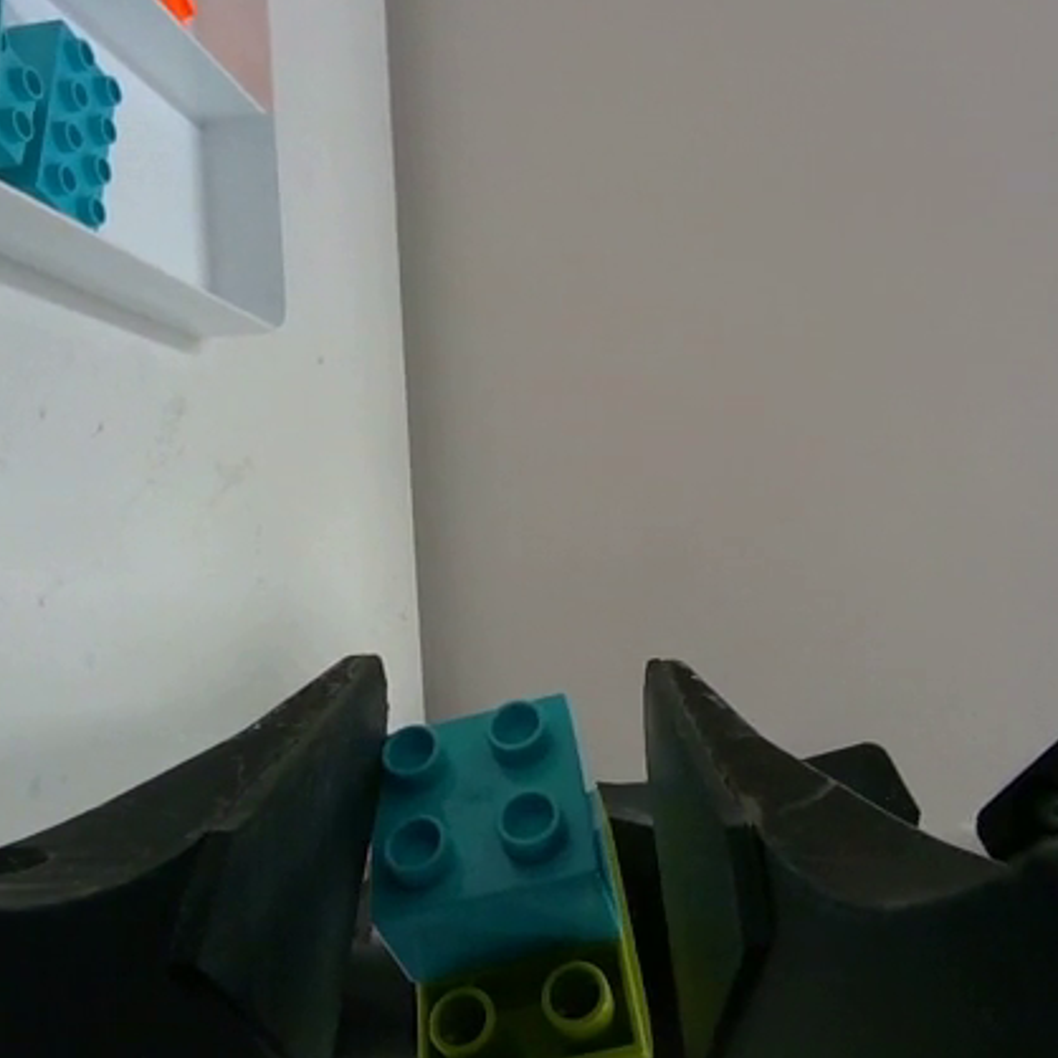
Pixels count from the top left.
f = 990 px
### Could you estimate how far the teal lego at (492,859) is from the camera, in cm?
13.5 centimetres

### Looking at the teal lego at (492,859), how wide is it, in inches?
1.3 inches

